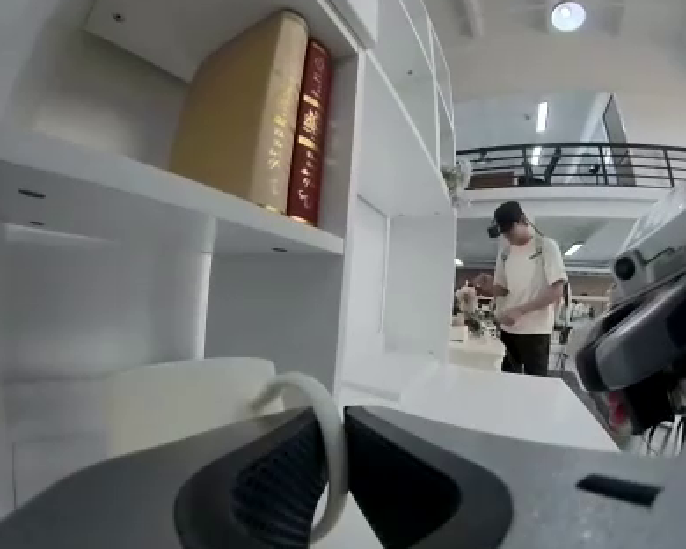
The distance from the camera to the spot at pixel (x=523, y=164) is 396 centimetres.
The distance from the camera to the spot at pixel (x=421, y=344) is 88 centimetres.
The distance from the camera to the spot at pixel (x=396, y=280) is 94 centimetres.
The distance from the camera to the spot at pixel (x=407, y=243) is 93 centimetres.
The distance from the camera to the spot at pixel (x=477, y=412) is 46 centimetres.
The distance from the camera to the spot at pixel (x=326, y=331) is 24 centimetres.
